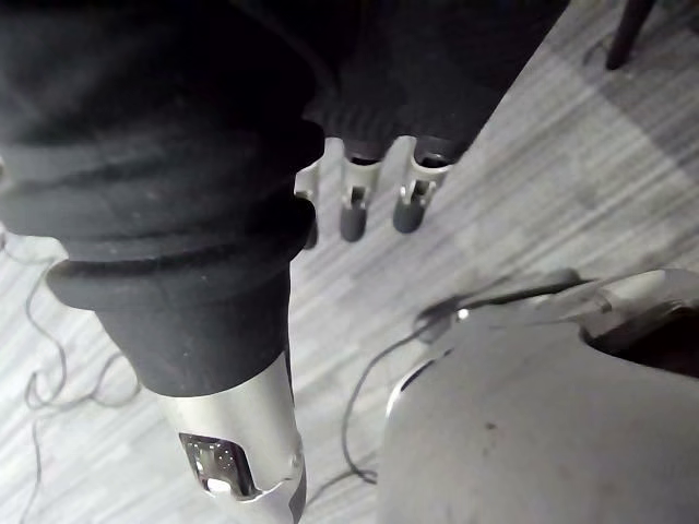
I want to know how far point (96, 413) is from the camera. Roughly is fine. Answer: 34 in
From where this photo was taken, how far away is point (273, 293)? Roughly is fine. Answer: 3 in
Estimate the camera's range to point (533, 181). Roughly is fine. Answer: 21 in
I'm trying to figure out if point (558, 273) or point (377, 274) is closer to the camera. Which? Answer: point (558, 273)
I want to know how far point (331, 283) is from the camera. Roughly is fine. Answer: 26 in
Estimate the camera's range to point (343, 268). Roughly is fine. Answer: 26 in
